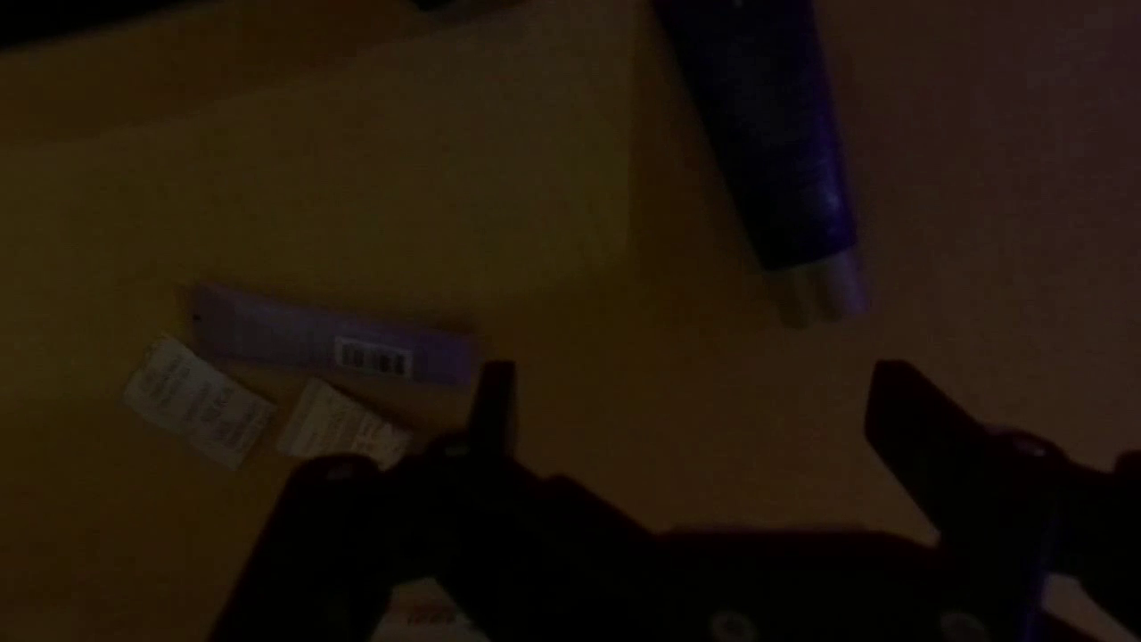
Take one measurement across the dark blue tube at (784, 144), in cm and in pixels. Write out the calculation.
Real size ≈ 3.8 cm
Edge pixels: (720, 171), (837, 123)
Size in the image = √((837 - 720)² + (171 - 123)²) = 126 px
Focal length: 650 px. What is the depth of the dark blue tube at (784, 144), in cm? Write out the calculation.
Depth = focal length · real size / size in the image = 650 · 3.8 / 126 = 19.6 cm
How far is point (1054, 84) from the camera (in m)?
0.217
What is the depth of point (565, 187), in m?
0.228
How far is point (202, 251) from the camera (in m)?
0.235
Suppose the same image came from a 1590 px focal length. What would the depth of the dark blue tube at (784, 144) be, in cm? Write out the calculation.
Depth = focal length · real size / size in the image = 1590 · 3.8 / 126 = 48.0 cm
